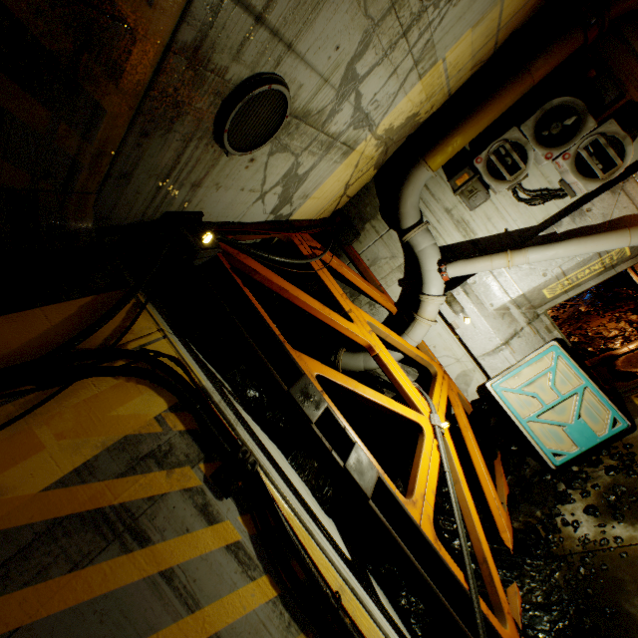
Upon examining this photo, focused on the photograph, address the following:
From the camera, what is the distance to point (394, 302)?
7.96 m

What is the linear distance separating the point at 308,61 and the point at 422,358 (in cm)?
598

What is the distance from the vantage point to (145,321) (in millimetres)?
2777

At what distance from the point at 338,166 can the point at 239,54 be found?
130 inches

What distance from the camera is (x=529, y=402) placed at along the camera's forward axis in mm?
6504

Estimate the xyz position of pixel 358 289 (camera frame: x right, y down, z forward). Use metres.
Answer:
(1.02, -0.76, 8.28)

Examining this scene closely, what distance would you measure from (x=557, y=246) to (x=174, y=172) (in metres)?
6.37

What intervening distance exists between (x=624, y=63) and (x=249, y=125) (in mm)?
6556

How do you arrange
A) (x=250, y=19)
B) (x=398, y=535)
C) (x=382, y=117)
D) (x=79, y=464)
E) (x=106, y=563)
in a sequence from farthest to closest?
(x=382, y=117) → (x=398, y=535) → (x=250, y=19) → (x=79, y=464) → (x=106, y=563)

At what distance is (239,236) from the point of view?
184 inches

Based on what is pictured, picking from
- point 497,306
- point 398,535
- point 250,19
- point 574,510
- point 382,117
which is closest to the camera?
point 250,19

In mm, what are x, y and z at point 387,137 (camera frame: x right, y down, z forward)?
(1230, -3277, 5746)

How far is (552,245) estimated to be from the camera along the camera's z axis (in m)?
5.86

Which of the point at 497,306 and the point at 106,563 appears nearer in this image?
the point at 106,563

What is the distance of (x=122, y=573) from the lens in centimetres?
182

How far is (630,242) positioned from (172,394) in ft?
23.9

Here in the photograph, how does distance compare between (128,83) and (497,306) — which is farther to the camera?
(497,306)

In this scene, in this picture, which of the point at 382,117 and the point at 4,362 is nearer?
the point at 4,362

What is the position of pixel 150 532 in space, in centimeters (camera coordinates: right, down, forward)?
(-106, 135, 201)

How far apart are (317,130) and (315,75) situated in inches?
35.2

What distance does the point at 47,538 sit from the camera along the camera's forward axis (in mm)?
1687

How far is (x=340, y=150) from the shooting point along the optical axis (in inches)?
195

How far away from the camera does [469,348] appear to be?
7.16 m
